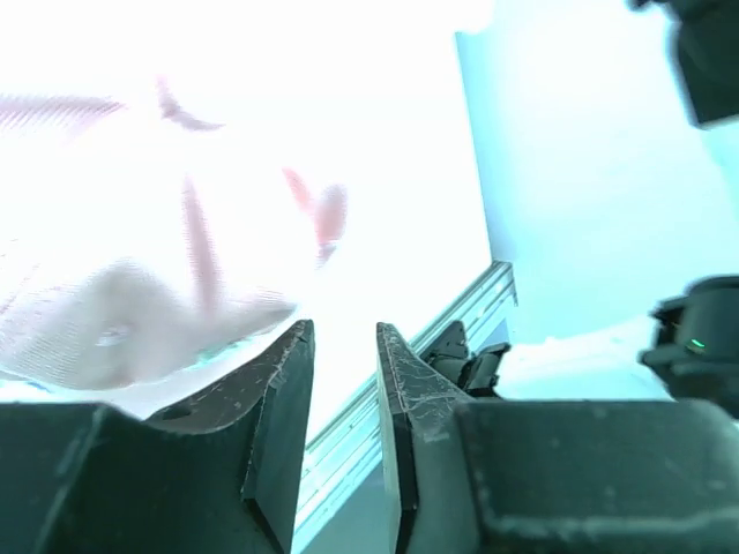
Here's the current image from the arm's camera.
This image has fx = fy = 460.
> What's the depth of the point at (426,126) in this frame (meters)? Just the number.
0.616
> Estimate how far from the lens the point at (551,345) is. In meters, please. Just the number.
0.476
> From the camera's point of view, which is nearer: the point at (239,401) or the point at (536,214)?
point at (239,401)
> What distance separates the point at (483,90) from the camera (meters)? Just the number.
0.708
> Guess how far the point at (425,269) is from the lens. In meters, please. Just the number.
0.635
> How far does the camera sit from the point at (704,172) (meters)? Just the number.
0.587
